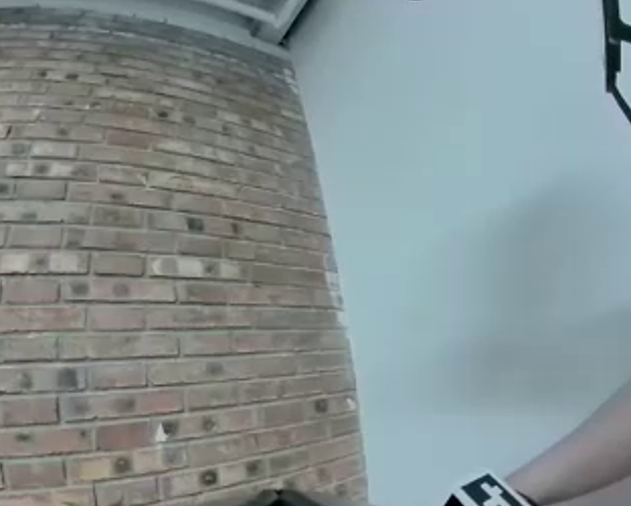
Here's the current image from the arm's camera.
As seen in the photo, which lies farther from the camera: point x=104, y=488 or point x=69, y=146?
A: point x=104, y=488
B: point x=69, y=146
Answer:
B: point x=69, y=146
camera to point x=409, y=462 distance pls
A: 27.1 cm
B: 41.0 cm
C: 62.0 cm
Answer:
C: 62.0 cm
Estimate the distance that separates point x=409, y=462 and point x=263, y=199.
A: 80.8 cm
B: 17.4 cm
C: 37.5 cm
Answer:
A: 80.8 cm
What is the distance between the camera and point x=45, y=332?
A: 43.3 cm
B: 81.3 cm
C: 286.9 cm
D: 152.8 cm
Answer:
A: 43.3 cm
Range to point x=229, y=359?
A: 35.2 cm
B: 199.2 cm
C: 111.9 cm
D: 62.8 cm
Answer:
D: 62.8 cm
distance from point x=104, y=488 to point x=136, y=175?
A: 174.0 cm
B: 71.0 cm
C: 272.6 cm
D: 111.1 cm
Answer:
B: 71.0 cm
